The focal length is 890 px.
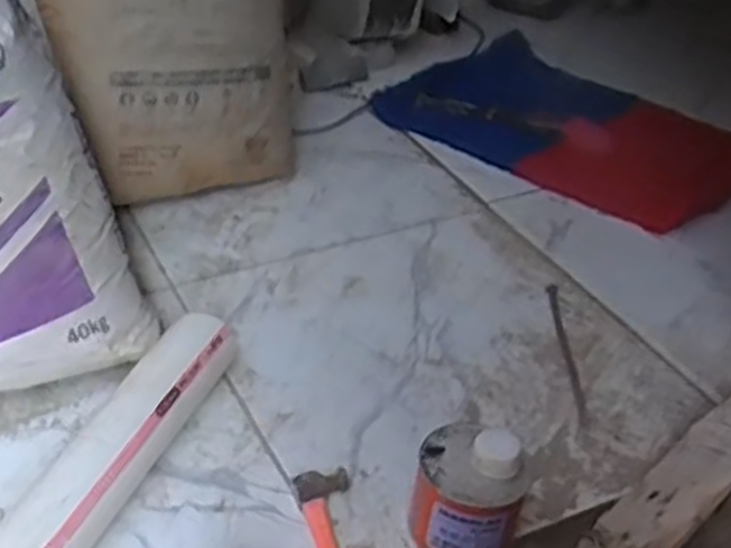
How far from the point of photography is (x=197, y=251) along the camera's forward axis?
1.136 meters

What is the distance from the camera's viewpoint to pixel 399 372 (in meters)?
1.008

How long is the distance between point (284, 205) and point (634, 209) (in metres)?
0.555

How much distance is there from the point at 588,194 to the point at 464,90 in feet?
0.880

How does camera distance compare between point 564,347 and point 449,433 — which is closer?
point 449,433

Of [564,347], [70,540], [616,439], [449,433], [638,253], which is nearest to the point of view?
[70,540]

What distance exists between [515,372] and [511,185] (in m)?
0.399

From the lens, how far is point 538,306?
114.0cm

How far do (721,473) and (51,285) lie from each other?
2.228 ft

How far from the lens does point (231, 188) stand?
125.3 centimetres

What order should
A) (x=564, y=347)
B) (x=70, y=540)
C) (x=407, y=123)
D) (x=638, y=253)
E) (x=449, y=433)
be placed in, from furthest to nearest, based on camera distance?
(x=407, y=123) > (x=638, y=253) > (x=564, y=347) > (x=449, y=433) > (x=70, y=540)

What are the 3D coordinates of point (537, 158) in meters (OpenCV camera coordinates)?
(0.263, -0.176, 1.424)

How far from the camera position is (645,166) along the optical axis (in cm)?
144.3

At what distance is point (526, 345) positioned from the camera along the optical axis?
3.533 feet

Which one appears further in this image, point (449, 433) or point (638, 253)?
point (638, 253)

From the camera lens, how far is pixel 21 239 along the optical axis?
838mm

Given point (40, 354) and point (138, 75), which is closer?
point (40, 354)

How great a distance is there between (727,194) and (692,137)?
131 mm

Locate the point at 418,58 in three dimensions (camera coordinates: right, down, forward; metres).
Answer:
(0.093, -0.392, 1.681)

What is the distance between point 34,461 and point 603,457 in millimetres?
582

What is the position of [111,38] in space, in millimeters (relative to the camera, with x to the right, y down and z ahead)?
(-315, -290, 1098)

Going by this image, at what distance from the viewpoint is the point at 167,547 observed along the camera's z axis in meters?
0.785

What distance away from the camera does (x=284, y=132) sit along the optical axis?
131.0 centimetres
